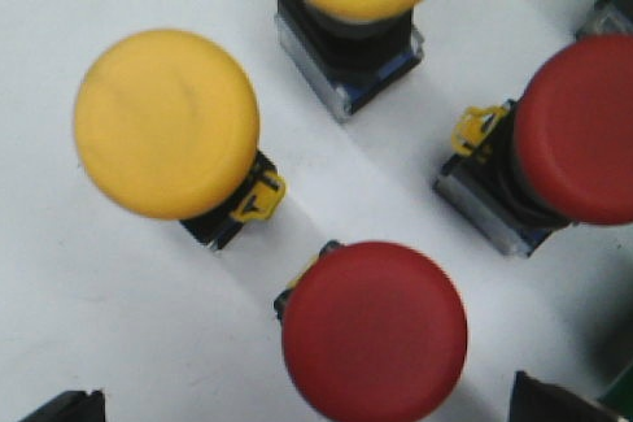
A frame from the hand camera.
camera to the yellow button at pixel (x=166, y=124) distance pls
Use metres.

0.129 m

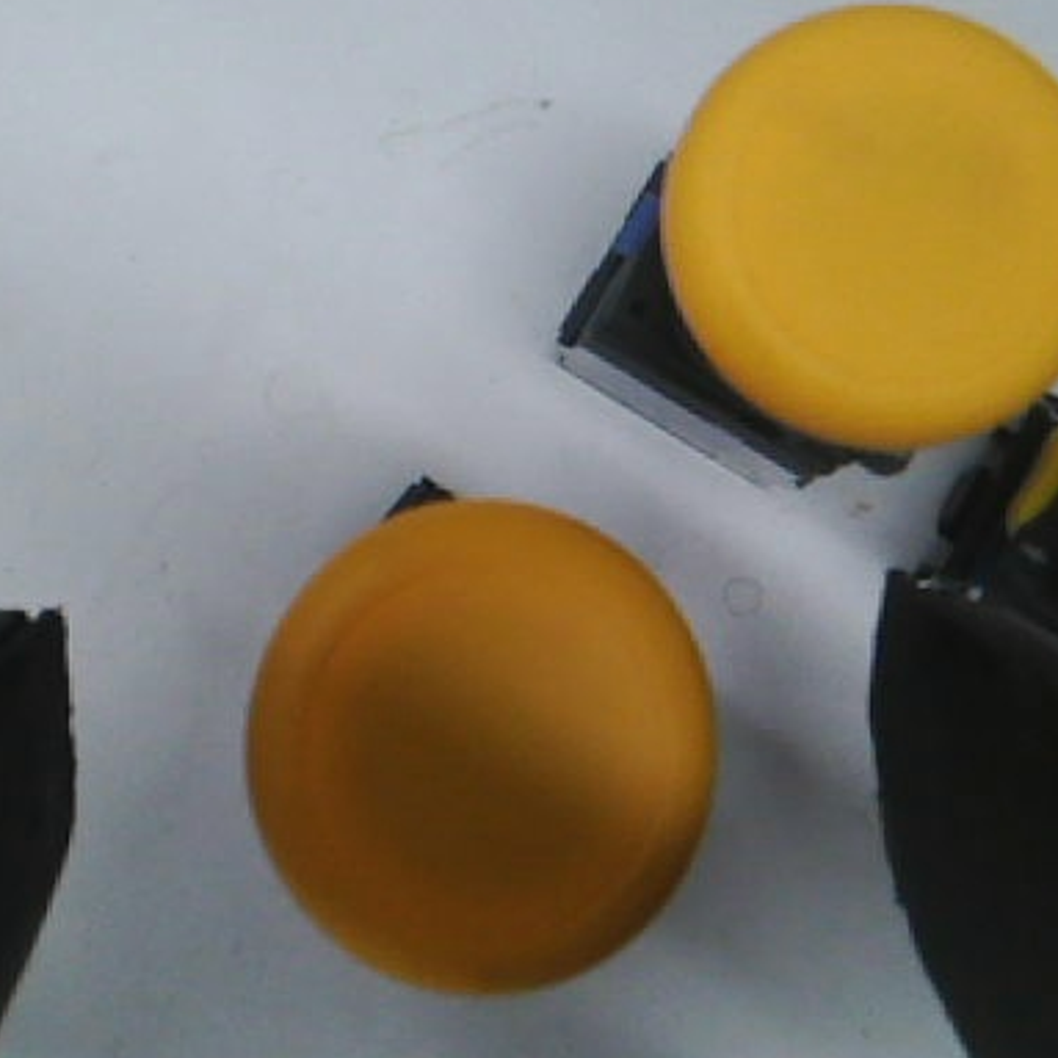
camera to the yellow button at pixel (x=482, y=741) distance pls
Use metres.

0.108 m

